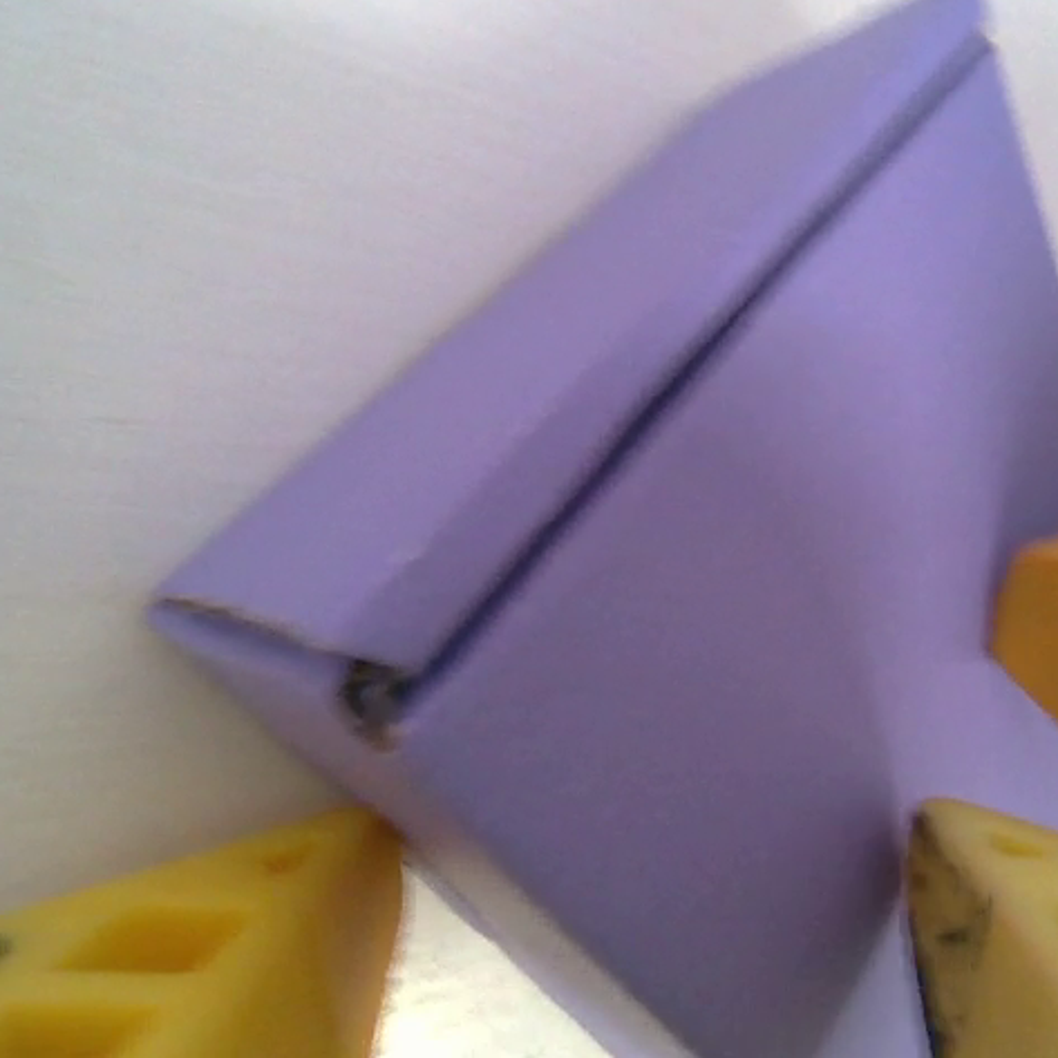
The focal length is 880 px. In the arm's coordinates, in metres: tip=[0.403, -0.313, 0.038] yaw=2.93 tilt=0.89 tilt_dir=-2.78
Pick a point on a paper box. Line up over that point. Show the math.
Paper box: at (694, 569)
Going straight down, the gripper lands at: (659, 846)
Gap right in the image ≈ -0.008 m (as if seen from straight overhead; perspective puts the point's pixel right of the landing spot)
Gap up in the image ≈ 0.030 m
Image right, in the arm's axes = (cos(yaw), sin(yaw)) = (cos(2.93), sin(2.93)) = (-0.978, 0.210)
Image up, in the arm's axes = (-sin(yaw), cos(yaw)) = (-0.210, -0.978)
Move = gap right × image right + gap up × image up = -0.008 × (-0.978, 0.210) + 0.030 × (-0.210, -0.978) = (0.002, -0.031) m
Goal = tip + move = (0.403, -0.313) + (0.002, -0.031) = (0.405, -0.344) m
Length of the move = √(0.002² + (-0.031)²) = 0.031 m
Lined up to begin with (within 0.02 m)? 0.031 ≥ 0.02, so no
